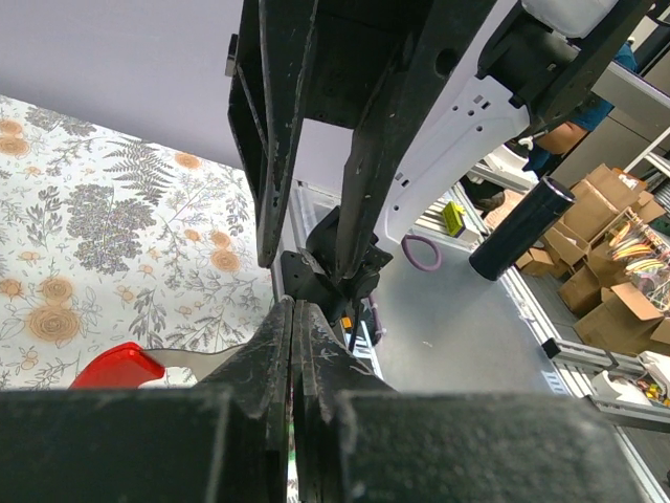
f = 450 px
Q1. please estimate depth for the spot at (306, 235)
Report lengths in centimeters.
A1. 71.1 centimeters

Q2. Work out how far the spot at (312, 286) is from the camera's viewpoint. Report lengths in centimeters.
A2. 53.4 centimeters

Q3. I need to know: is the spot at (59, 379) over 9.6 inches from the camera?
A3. yes

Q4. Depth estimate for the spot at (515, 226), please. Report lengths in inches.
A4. 33.0 inches

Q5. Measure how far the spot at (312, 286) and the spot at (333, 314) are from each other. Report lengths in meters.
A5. 0.045 meters

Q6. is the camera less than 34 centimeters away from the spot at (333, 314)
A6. no

